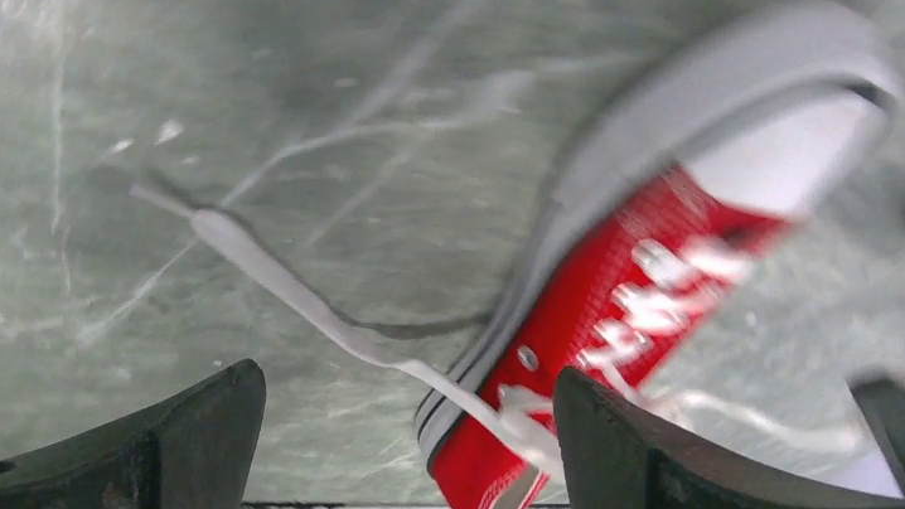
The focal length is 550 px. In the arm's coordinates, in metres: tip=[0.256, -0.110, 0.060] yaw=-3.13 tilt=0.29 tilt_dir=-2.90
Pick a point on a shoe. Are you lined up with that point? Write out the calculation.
Shoe: at (711, 160)
Spot straight below the gripper: (365, 228)
Offset right in the image: about 0.091 m
Offset up in the image: about 0.039 m
Image right, in the arm's axes = (cos(yaw), sin(yaw)) = (cos(-3.13), sin(-3.13)) = (-1.000, -0.012)
Image up, in the arm's axes = (-sin(yaw), cos(yaw)) = (0.012, -1.000)
Move = offset right * image right + offset up * image up = 0.091 * (-1.000, -0.012) + 0.039 * (0.012, -1.000) = (-0.091, -0.040) m
New position = tip + move = (0.256, -0.110) + (-0.091, -0.040) = (0.165, -0.150) m
Distance to move = sqrt((-0.091)^2 + (-0.040)^2) = 0.099 m
Lined up (within 0.02 m)? 0.099 >= 0.02, so no
